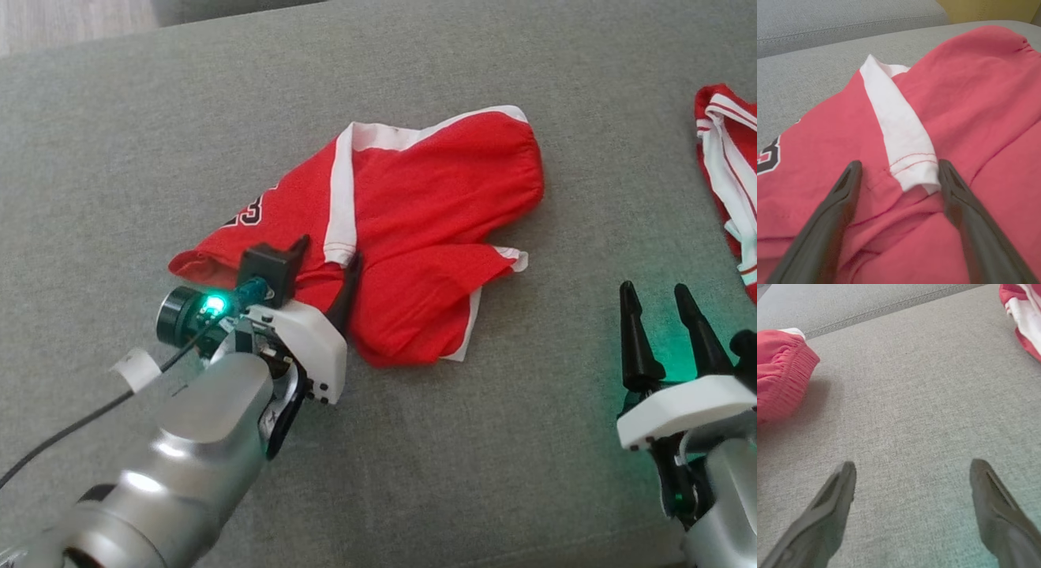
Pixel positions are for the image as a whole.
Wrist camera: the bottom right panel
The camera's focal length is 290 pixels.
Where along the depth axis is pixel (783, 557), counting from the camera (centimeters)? 6.8
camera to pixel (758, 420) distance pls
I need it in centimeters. 19.1
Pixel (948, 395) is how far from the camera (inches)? 7.1
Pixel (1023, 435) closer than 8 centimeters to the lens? No.
